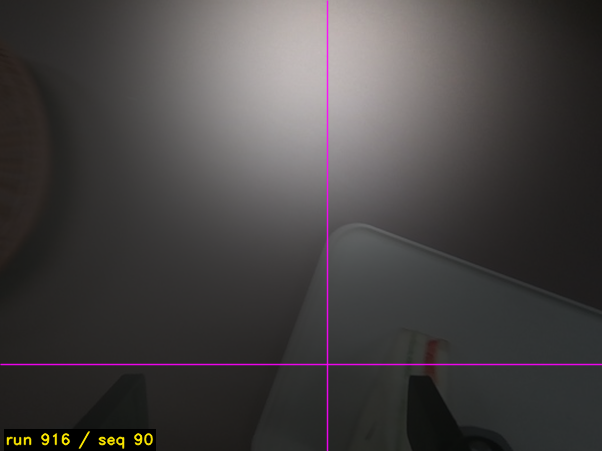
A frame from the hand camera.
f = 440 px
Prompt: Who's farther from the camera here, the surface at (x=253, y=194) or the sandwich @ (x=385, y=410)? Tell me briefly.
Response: It's the surface at (x=253, y=194).

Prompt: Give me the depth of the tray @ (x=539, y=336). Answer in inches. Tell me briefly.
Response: Maybe 16.3 in.

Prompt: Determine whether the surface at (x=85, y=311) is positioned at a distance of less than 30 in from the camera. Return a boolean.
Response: True

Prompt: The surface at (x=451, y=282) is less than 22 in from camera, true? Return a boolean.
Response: True

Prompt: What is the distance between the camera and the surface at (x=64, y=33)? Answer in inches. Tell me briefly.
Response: The camera is 18.7 in from the surface at (x=64, y=33).

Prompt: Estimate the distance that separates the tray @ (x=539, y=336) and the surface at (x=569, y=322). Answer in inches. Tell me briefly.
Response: About 1.2 in, straight-line.

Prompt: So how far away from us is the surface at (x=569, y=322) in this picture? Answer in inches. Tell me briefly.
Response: 16.3 in.

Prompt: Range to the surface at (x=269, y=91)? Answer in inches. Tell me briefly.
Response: Maybe 17.8 in.

